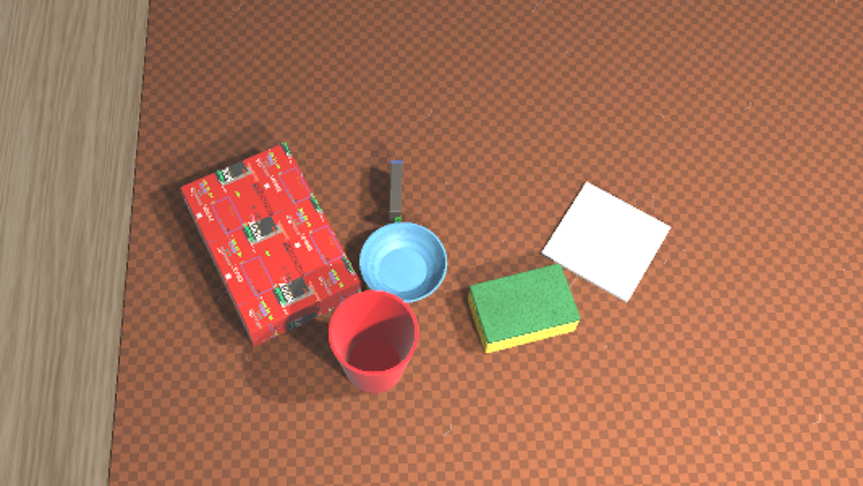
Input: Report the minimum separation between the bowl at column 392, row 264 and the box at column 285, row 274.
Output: 0.6 centimetres.
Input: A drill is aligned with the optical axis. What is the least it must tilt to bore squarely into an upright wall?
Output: 65°.
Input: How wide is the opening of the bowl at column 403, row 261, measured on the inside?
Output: 8.3 centimetres.
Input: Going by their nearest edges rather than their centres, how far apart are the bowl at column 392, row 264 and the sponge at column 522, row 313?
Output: 2.7 centimetres.
